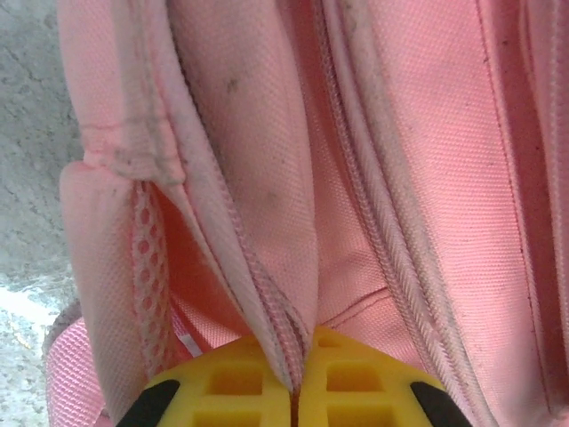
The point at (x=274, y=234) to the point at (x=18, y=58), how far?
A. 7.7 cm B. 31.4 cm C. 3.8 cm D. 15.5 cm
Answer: A. 7.7 cm
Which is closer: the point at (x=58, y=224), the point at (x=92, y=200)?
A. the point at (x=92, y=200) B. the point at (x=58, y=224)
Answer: A. the point at (x=92, y=200)
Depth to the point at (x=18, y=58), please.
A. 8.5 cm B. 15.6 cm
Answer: A. 8.5 cm
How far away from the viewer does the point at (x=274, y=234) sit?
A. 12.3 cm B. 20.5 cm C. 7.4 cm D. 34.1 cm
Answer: C. 7.4 cm
